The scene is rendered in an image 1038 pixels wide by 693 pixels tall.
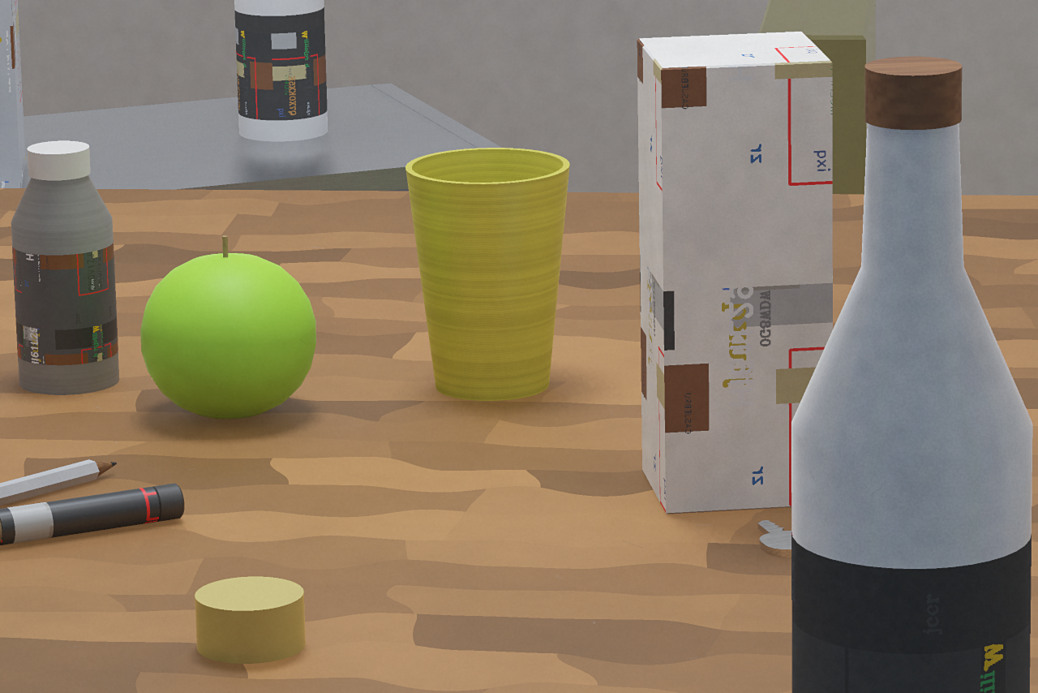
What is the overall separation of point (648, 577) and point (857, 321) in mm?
488

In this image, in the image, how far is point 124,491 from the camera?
1.914 m

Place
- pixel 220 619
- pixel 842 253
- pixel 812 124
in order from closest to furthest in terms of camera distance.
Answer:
pixel 220 619 < pixel 812 124 < pixel 842 253

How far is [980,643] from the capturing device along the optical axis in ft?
4.484

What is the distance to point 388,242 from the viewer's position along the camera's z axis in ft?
7.933

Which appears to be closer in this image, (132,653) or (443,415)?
(132,653)

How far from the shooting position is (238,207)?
8.224 feet

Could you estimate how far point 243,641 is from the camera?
1.735 metres

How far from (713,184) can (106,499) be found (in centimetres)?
29.8

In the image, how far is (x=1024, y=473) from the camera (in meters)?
1.369

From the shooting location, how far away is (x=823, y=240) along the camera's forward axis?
1.895 metres

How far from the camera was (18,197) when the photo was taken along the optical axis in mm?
2542

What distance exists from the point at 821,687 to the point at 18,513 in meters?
0.599

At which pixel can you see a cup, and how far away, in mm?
(490, 266), 2077 mm

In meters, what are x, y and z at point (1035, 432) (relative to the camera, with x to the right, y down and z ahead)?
(0.240, 0.040, 2.031)

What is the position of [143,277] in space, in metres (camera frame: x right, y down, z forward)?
(-0.202, -0.037, 2.352)

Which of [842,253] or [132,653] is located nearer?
[132,653]

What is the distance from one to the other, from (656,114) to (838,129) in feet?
8.919
